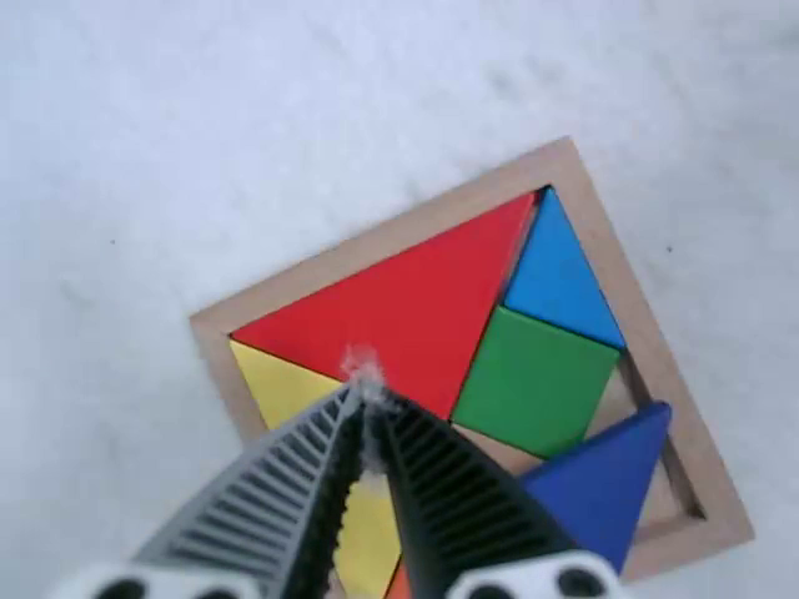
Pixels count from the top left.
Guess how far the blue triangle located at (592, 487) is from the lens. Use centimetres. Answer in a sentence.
From where the picture was taken, the blue triangle located at (592, 487) is about 14.8 cm away.
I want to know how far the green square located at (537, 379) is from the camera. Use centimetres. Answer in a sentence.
From the lens, the green square located at (537, 379) is about 15.1 cm away.
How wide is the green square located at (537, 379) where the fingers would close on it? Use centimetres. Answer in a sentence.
The green square located at (537, 379) has a width of 3.4 cm.
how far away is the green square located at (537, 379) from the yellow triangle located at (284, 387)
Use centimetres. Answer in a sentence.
The segment joining the yellow triangle located at (284, 387) and the green square located at (537, 379) has a length of 7.2 cm.
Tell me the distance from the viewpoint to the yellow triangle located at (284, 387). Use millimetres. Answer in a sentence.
The range from the camera to the yellow triangle located at (284, 387) is 163 mm.
